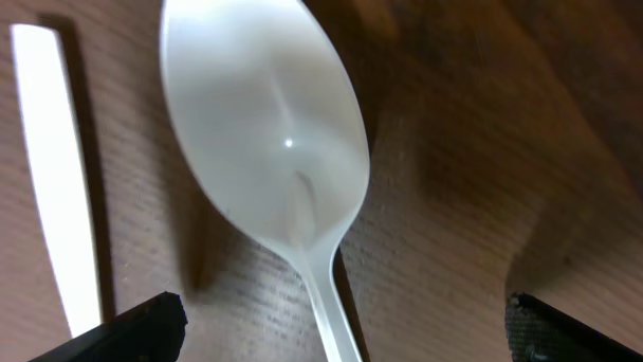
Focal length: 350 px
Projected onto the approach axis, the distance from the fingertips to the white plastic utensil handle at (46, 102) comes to 5mm.
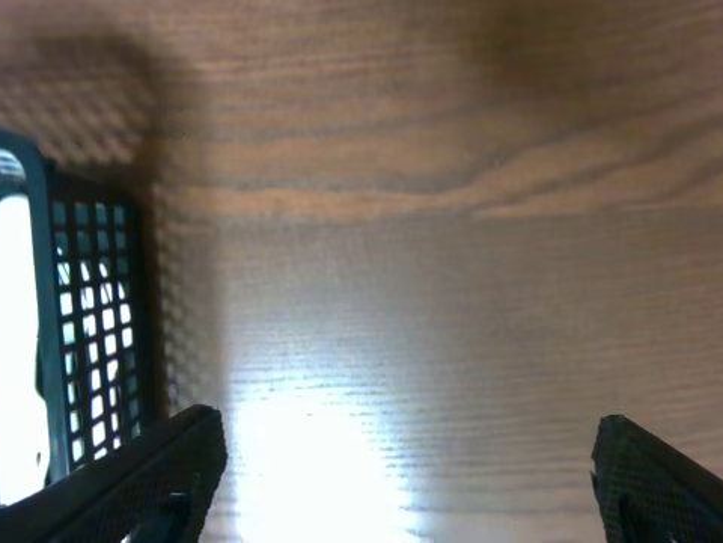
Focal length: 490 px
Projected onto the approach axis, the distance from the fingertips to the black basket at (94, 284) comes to 117mm.
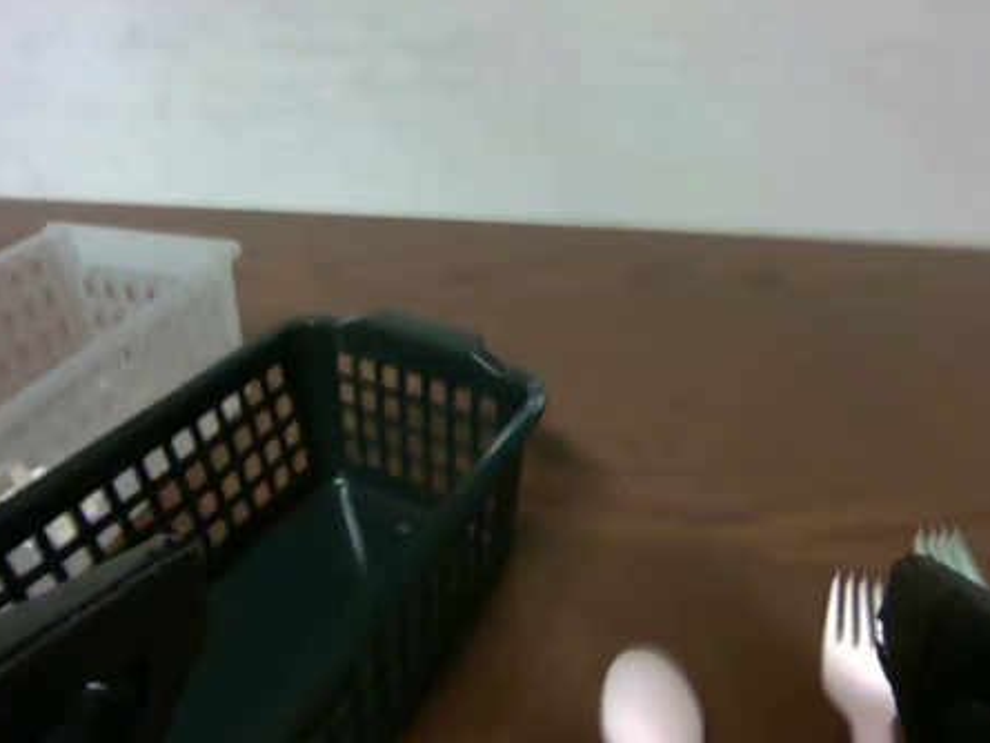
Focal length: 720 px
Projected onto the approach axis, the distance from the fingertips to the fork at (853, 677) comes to 117mm.
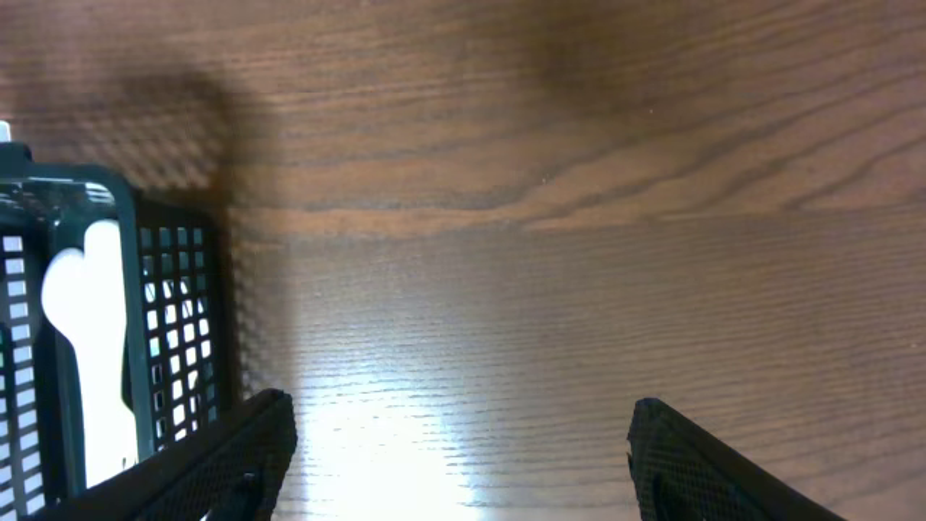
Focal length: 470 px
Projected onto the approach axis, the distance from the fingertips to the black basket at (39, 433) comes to 126mm.
